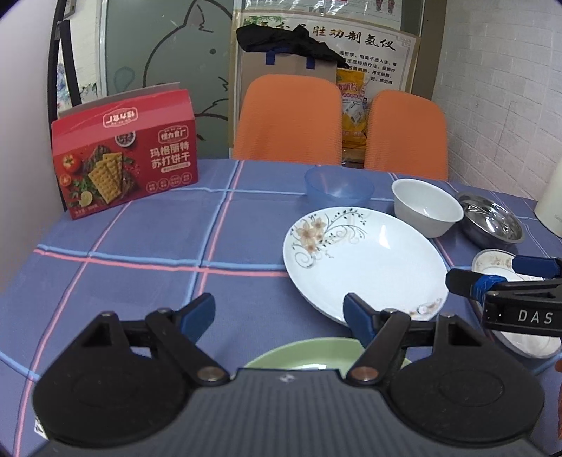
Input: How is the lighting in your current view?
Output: Bright and even
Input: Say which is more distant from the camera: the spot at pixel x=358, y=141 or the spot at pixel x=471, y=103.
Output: spot at pixel x=358, y=141
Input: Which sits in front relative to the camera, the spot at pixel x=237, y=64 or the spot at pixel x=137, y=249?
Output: spot at pixel x=137, y=249
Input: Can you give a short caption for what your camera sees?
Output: A black gripper reaches over a blue striped tablecloth set with plates, bowls and a red box, with orange chairs behind.
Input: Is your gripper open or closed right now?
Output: Open
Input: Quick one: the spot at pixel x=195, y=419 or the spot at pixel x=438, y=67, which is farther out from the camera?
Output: spot at pixel x=438, y=67
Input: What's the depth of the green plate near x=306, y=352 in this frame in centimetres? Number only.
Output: 18.7
